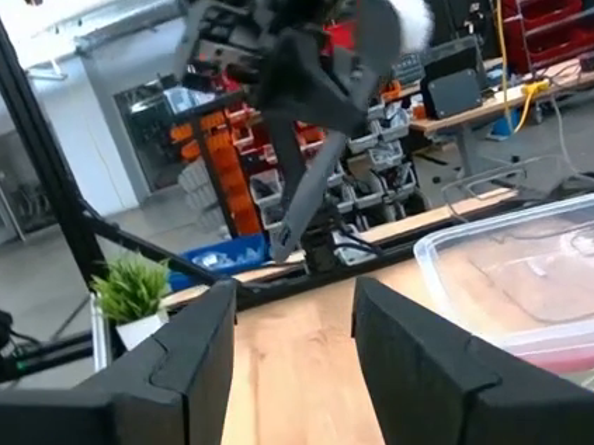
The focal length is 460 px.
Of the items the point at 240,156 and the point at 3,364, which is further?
the point at 240,156

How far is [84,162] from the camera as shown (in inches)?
187.06

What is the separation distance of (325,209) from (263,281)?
173 mm

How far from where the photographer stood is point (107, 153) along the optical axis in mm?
4797

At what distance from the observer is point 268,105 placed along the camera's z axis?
32.3 cm

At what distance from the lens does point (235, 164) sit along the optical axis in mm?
2641

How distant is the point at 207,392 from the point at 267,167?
254.9cm

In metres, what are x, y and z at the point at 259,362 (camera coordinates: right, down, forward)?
(-0.051, 0.184, 0.593)

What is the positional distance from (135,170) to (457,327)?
16.949 ft

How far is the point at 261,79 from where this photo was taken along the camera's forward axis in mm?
313

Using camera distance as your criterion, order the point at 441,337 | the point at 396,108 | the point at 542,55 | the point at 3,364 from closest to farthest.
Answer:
1. the point at 441,337
2. the point at 3,364
3. the point at 396,108
4. the point at 542,55

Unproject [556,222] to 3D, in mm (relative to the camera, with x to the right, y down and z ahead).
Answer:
(231, 0, 433)

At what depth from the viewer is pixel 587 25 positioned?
4.189m

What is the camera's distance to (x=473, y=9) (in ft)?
13.611

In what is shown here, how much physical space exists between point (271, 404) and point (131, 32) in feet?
16.510

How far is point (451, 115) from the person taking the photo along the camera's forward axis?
2.307m

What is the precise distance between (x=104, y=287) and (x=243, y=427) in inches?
12.19

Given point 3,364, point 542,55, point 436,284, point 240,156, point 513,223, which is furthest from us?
point 542,55

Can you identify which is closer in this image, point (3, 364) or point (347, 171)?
point (3, 364)

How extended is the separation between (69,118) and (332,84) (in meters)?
5.096

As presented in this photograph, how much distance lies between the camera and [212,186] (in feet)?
8.978

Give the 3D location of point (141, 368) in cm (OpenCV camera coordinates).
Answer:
(-2.2, 2.0, 6.1)

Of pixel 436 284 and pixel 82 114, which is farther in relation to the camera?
pixel 82 114
